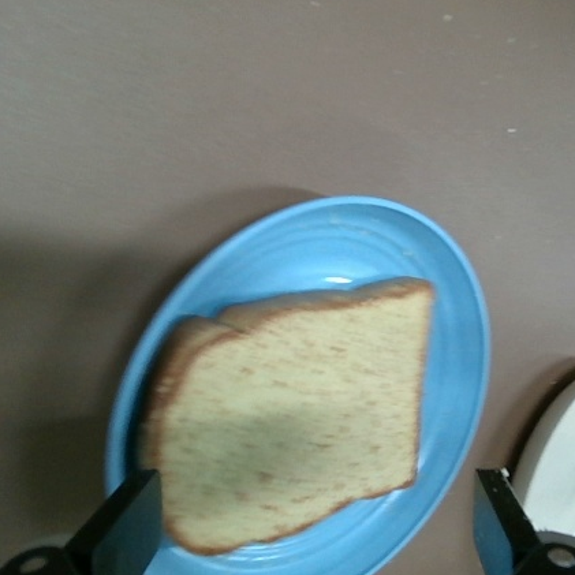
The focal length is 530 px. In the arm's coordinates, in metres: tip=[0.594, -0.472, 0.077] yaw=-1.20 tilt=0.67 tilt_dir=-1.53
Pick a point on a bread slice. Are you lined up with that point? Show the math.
Bread slice: pixel (283, 417)
Where the gripper would land if lowered vertically: (233, 401)
Error right in the picture: about 0.024 m
Error up in the picture: about -0.016 m
Picture right, in the arm's axes = (cos(yaw), sin(yaw)) = (cos(-1.20), sin(-1.20)) = (0.362, -0.932)
Picture up, in the arm's axes = (-sin(yaw), cos(yaw)) = (0.932, 0.362)
Move = error right * picture right + error up * picture up = 0.024 * (0.362, -0.932) + (-0.016) * (0.932, 0.362) = (-0.006, -0.028) m
Goal = tip + move = (0.594, -0.472) + (-0.006, -0.028) = (0.588, -0.500) m
Distance to move = sqrt((-0.006)^2 + (-0.028)^2) = 0.029 m
Lined up (within 0.02 m)? 0.029 >= 0.02, so no
